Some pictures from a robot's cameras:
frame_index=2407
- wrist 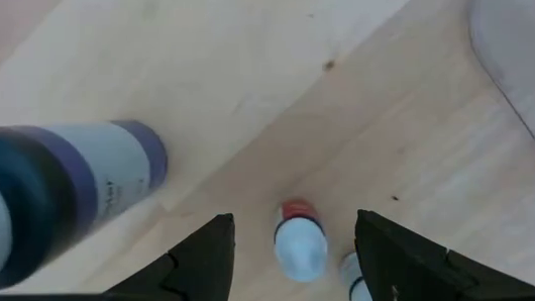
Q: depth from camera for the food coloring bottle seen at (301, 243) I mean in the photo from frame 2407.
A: about 106 millimetres
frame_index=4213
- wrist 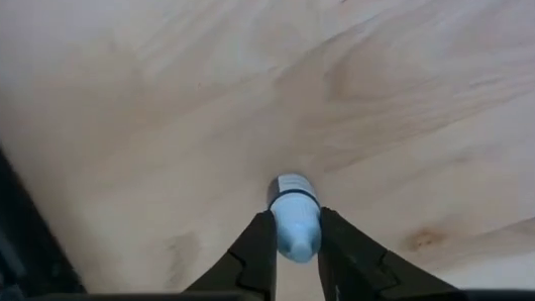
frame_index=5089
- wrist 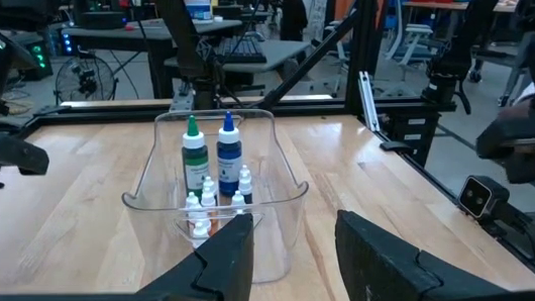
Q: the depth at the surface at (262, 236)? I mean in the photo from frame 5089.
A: about 295 millimetres
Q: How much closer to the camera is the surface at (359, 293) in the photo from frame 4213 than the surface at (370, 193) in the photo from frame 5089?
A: 415 millimetres
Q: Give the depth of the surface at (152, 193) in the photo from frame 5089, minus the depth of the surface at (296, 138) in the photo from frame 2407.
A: 213 millimetres
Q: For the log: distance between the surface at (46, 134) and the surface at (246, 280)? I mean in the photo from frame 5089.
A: about 733 millimetres
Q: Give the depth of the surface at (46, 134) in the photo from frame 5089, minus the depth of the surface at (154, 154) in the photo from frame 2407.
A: 533 millimetres
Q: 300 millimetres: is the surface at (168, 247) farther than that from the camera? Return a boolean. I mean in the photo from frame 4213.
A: false
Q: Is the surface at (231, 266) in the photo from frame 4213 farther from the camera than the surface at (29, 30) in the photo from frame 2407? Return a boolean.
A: false
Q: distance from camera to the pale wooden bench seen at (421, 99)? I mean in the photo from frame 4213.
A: about 120 millimetres
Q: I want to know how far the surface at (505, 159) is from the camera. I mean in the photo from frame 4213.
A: about 121 millimetres
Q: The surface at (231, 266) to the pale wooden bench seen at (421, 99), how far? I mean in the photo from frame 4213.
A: about 94 millimetres
